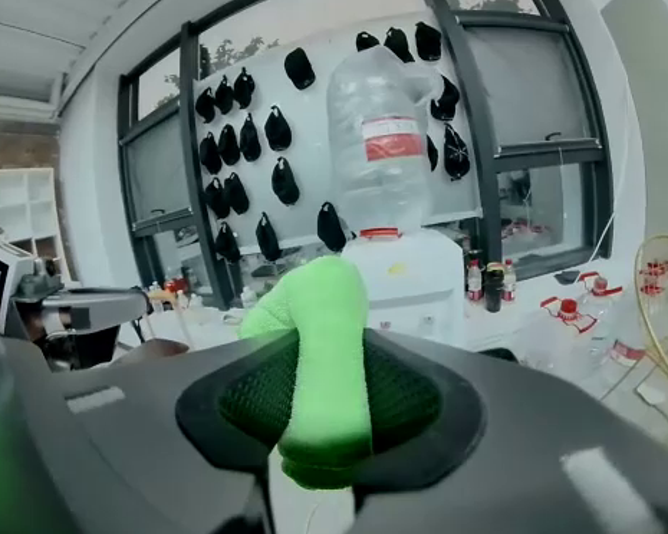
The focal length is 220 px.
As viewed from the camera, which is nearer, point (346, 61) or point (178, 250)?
point (346, 61)

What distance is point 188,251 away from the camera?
59.08 inches

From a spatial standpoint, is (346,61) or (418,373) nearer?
(418,373)

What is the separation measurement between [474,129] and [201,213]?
162.0cm

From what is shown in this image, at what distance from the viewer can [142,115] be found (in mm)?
1211

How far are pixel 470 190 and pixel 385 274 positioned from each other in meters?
0.859

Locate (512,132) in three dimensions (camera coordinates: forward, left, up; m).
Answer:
(0.780, -0.919, 0.635)

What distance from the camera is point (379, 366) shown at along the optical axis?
93 mm

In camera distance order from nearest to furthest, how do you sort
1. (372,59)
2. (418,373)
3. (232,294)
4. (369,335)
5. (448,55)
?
(418,373), (369,335), (372,59), (448,55), (232,294)

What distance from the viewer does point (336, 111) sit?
460 millimetres

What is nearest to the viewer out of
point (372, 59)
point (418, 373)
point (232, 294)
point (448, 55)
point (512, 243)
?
point (418, 373)

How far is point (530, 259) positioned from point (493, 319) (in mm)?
587

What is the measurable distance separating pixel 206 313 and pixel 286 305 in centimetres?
156.0

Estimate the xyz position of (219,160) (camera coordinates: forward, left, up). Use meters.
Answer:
(1.162, 0.736, 0.654)

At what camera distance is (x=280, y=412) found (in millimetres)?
97

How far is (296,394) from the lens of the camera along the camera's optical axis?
10.5 cm

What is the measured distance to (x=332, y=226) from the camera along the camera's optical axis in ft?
3.712

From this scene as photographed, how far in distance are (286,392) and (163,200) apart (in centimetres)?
181.2

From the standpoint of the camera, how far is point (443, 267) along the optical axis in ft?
1.552

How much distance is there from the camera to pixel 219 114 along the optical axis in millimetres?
1069

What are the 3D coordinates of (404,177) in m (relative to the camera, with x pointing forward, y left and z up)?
(0.454, -0.163, 0.201)

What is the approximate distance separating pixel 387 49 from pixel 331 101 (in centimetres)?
19.5

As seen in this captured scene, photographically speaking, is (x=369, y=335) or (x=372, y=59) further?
(x=372, y=59)
